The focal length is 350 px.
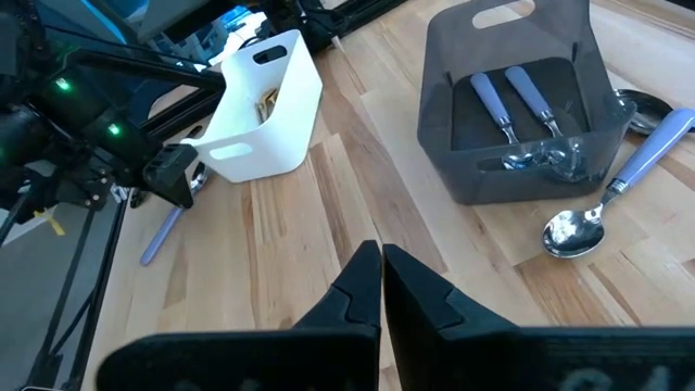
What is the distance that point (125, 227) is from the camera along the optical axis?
51.5 cm

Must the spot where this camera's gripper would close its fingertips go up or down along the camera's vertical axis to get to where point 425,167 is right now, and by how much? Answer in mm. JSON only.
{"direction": "up", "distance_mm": 46}

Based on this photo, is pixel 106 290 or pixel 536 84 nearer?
pixel 536 84

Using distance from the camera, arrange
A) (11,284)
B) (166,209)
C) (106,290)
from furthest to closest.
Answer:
(11,284)
(166,209)
(106,290)

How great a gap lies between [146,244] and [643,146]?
0.55 meters

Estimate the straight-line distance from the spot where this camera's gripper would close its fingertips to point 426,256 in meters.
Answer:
0.20

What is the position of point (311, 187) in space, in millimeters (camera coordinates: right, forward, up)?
(-50, 407, 9)

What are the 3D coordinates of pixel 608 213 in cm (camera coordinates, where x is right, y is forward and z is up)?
(19.1, 26.1, -1.4)

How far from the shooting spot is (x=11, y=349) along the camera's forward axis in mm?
1799

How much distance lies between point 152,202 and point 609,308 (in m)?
0.56

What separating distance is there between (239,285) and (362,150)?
7.82 inches

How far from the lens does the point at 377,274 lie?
8.0 centimetres

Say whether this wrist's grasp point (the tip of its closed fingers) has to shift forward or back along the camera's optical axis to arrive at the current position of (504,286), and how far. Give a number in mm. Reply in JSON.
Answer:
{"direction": "forward", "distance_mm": 152}

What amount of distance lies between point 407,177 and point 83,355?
16.27 inches

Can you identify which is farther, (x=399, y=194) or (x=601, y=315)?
(x=399, y=194)

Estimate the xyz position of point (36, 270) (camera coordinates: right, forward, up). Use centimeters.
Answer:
(-197.1, 215.3, -47.1)

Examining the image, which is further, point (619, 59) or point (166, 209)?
point (166, 209)

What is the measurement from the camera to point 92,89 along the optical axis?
367mm

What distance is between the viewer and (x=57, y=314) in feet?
5.95

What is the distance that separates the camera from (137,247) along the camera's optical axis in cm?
47.6

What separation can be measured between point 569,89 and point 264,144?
0.32 meters

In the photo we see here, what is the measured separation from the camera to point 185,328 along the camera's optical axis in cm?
36.1

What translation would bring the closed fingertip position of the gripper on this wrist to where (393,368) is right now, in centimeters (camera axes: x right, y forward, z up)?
(1.9, 14.9, -10.9)

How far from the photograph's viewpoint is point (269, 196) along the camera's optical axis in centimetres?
42.7

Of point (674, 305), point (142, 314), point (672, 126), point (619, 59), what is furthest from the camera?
point (142, 314)

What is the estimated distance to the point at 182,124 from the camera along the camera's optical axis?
61.9 cm

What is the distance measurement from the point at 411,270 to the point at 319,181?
329 millimetres
